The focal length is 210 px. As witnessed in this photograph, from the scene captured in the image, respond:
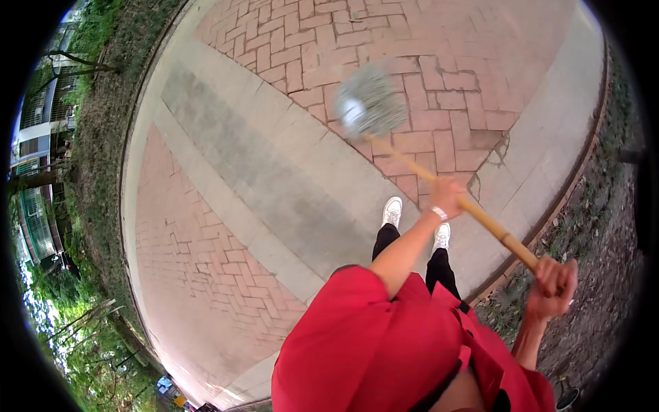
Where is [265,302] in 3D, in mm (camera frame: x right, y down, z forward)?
(-521, 821, 1543)

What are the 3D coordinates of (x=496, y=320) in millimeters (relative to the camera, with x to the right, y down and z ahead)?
(1240, 872, 1004)

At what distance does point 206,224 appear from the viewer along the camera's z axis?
1.554 m

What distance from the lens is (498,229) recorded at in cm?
28.9

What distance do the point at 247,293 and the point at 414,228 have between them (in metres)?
1.618

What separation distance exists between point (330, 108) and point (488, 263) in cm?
141.9

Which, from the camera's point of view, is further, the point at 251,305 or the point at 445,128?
the point at 251,305

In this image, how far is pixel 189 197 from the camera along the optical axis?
5.091 feet

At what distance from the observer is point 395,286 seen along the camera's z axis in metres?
0.374

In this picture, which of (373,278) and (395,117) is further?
(395,117)

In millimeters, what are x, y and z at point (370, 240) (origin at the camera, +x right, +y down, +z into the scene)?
(249, 230, 1230)

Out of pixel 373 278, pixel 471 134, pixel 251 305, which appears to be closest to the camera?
pixel 373 278

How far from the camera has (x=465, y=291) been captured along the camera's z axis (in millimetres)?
1103

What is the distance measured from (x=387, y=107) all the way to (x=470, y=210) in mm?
834

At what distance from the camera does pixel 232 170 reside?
1413mm

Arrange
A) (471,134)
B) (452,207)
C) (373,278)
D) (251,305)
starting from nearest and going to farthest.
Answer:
(373,278)
(452,207)
(471,134)
(251,305)

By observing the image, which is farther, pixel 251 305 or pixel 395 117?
pixel 251 305

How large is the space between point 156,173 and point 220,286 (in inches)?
54.17

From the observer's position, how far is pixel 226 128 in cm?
136.7

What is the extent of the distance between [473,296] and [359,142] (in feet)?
4.169

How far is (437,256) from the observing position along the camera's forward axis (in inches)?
40.50

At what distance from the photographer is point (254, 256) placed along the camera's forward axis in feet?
4.866

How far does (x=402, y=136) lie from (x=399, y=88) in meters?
0.272
